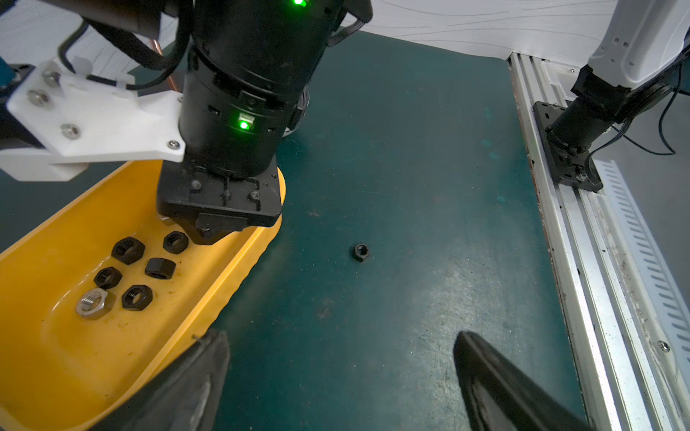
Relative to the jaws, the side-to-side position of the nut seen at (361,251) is 2.4 cm right.
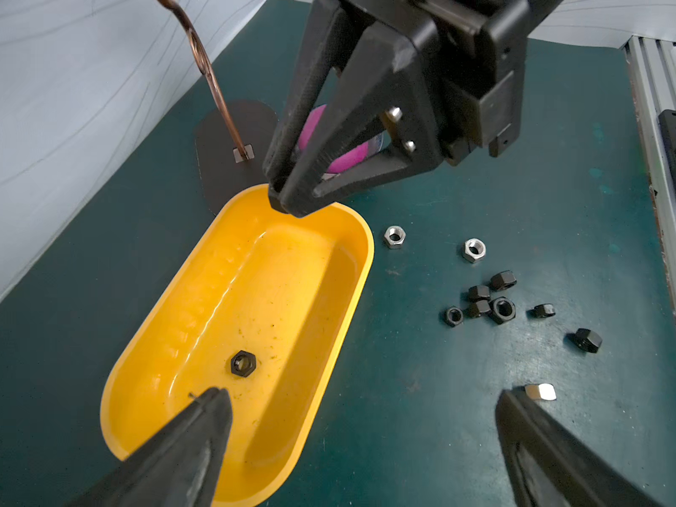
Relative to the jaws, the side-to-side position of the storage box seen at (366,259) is 0.2 cm right.
